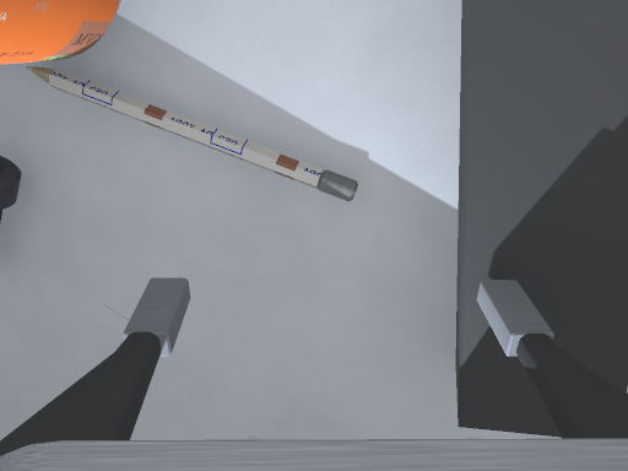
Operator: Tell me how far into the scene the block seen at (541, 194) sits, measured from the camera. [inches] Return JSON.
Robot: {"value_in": 5.0}
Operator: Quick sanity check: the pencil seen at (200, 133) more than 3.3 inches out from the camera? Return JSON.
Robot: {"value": true}
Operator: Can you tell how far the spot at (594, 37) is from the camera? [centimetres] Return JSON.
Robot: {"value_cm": 11.1}
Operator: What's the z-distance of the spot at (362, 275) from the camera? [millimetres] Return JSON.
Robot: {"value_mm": 189}
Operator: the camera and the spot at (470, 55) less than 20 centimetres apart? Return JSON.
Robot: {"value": true}
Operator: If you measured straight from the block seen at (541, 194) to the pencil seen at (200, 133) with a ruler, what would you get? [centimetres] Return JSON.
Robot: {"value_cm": 11.5}
